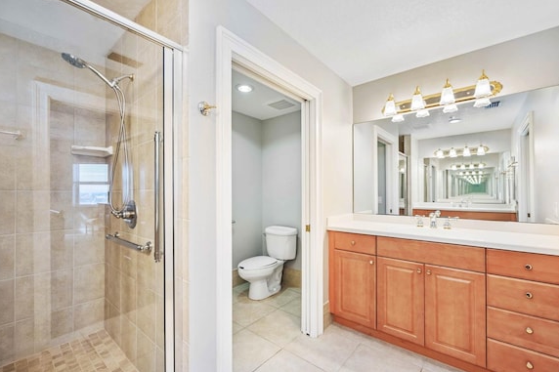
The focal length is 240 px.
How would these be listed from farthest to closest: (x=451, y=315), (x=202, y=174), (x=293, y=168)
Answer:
(x=293, y=168)
(x=451, y=315)
(x=202, y=174)

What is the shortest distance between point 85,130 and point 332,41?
187 centimetres

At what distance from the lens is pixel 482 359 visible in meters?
1.41

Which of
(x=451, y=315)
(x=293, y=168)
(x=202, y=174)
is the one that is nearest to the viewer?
(x=202, y=174)

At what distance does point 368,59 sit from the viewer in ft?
6.85

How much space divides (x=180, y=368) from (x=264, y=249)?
2.18 m

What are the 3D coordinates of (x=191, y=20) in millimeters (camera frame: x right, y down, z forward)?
(-435, -827, 1267)

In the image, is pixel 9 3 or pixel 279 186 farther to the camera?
pixel 279 186

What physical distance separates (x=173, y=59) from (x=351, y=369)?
2.17m

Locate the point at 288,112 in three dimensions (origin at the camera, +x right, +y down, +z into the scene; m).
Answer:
(0.14, -0.95, 3.21)

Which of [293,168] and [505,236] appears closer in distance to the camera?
[505,236]

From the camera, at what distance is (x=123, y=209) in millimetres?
1658

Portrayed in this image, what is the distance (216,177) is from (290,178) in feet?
6.28

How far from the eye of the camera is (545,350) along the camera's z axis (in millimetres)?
1223

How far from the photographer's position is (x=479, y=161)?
2.00 m

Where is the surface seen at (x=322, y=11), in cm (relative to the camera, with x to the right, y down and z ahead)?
(29, -112, 159)

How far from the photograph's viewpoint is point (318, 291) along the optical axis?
202 cm

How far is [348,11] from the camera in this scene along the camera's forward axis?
1.58 meters

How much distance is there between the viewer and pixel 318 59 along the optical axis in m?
2.12

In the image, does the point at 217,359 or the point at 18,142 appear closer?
the point at 217,359

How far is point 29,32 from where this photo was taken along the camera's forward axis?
157 cm

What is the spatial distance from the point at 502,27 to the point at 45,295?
364 cm

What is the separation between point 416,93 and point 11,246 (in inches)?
126
